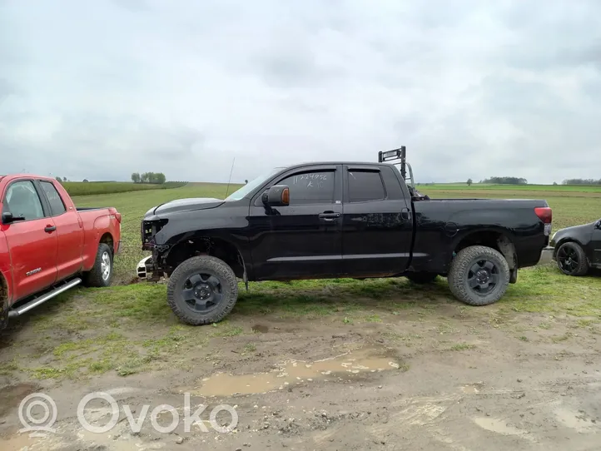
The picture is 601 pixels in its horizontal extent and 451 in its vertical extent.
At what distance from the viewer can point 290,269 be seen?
17.8ft

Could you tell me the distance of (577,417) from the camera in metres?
3.08

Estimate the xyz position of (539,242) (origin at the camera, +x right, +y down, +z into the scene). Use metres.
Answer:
(3.35, 0.24, 5.97)

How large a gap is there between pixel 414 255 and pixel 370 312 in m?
0.98

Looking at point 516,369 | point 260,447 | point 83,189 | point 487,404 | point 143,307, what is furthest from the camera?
point 83,189

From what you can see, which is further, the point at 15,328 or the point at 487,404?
the point at 15,328

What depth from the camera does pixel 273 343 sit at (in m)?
4.55

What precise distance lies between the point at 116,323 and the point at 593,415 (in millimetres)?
4898

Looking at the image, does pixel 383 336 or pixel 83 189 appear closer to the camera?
pixel 383 336

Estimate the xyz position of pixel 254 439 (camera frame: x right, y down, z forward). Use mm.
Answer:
(-306, 1420, 2824)

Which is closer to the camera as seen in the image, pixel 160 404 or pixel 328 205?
pixel 160 404

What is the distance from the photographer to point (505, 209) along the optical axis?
5906mm

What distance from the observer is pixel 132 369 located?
3.91 metres

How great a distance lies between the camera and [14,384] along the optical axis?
3.69 m

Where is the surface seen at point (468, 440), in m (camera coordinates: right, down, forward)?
(1.10, 1.41, 2.79)

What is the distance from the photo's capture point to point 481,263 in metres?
5.97

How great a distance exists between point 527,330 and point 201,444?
3.91 meters

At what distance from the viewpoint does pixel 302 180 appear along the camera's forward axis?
5.56m

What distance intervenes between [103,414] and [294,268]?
2.80m

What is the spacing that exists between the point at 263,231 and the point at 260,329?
118 cm

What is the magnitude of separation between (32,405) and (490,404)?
11.6 ft

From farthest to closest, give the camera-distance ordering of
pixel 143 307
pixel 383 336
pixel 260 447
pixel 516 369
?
1. pixel 143 307
2. pixel 383 336
3. pixel 516 369
4. pixel 260 447

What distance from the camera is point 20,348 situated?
4.51 metres
